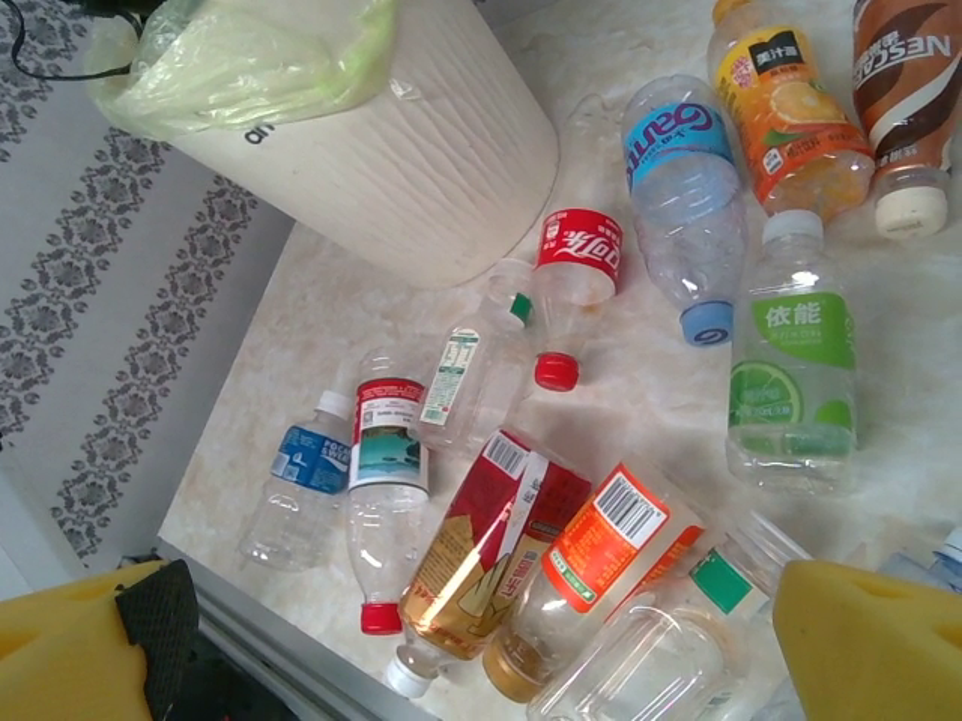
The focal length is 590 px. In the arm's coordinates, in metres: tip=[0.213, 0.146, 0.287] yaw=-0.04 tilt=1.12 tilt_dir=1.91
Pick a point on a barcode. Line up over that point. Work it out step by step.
Barcode: pixel (623, 503)
Spot straight below the gripper: (824, 672)
Error right in the image ≈ -0.065 m
Error up in the image ≈ 0.080 m
Image right, in the arm's axes = (cos(yaw), sin(yaw)) = (cos(-0.04), sin(-0.04)) = (0.999, -0.040)
Image up, in the arm's axes = (-sin(yaw), cos(yaw)) = (0.040, 0.999)
Move = error right * image right + error up * image up = -0.065 * (0.999, -0.040) + 0.080 * (0.040, 0.999) = (-0.062, 0.083) m
New position = tip + move = (0.213, 0.146) + (-0.062, 0.083) = (0.151, 0.229) m
Distance to move = sqrt((-0.062)^2 + 0.083^2) = 0.104 m
Lined up before moving (within 0.02 m)? 0.104 >= 0.02, so no
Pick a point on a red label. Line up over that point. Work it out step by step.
Red label: pixel (582, 236)
Spot straight below the gripper: (824, 672)
Error right in the image ≈ -0.071 m
Error up in the image ≈ 0.274 m
Image right, in the arm's axes = (cos(yaw), sin(yaw)) = (cos(-0.04), sin(-0.04)) = (0.999, -0.040)
Image up, in the arm's axes = (-sin(yaw), cos(yaw)) = (0.040, 0.999)
Move = error right * image right + error up * image up = -0.071 * (0.999, -0.040) + 0.274 * (0.040, 0.999) = (-0.060, 0.277) m
New position = tip + move = (0.213, 0.146) + (-0.060, 0.277) = (0.153, 0.423) m
Distance to move = sqrt((-0.060)^2 + 0.277^2) = 0.283 m
Lined up before moving (within 0.02 m)? 0.283 >= 0.02, so no
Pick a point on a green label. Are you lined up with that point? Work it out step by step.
Green label: pixel (809, 326)
Spot straight below the gripper: (824, 672)
Error right in the image ≈ 0.045 m (measured parallel to the ground, though from here the point appears left of the landing spot)
Error up in the image ≈ 0.152 m
Image right, in the arm's axes = (cos(yaw), sin(yaw)) = (cos(-0.04), sin(-0.04)) = (0.999, -0.040)
Image up, in the arm's axes = (-sin(yaw), cos(yaw)) = (0.040, 0.999)
Move = error right * image right + error up * image up = 0.045 * (0.999, -0.040) + 0.152 * (0.040, 0.999) = (0.051, 0.150) m
New position = tip + move = (0.213, 0.146) + (0.051, 0.150) = (0.264, 0.296) m
Distance to move = sqrt(0.051^2 + 0.150^2) = 0.158 m
Lined up (within 0.02 m)? 0.158 >= 0.02, so no
